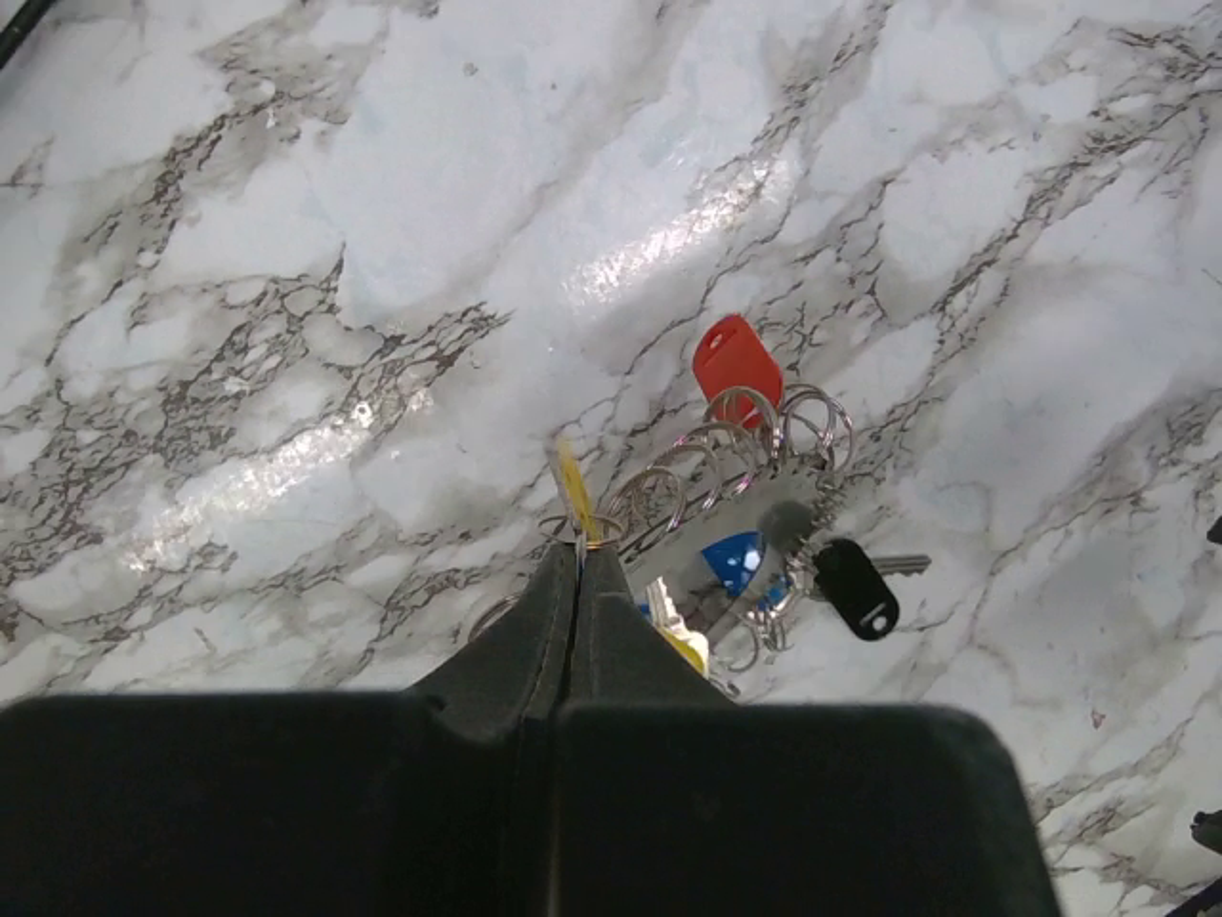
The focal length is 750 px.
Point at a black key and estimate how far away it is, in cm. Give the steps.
Position in the image: (850, 583)
Edge pixels: (826, 547), (886, 636)
Size in the image = √((886 - 826)² + (636 - 547)²) = 107 px
True size ≈ 4.0 cm
Depth = focal length · true size / size in the image = 750 · 4.0 / 107 = 28.0 cm
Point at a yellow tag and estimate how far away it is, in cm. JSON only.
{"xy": [566, 472], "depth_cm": 26.7}
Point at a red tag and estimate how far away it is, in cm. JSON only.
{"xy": [732, 358], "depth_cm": 27.1}
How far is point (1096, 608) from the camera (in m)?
0.314
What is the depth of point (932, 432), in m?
0.291
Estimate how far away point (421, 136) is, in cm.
24.7
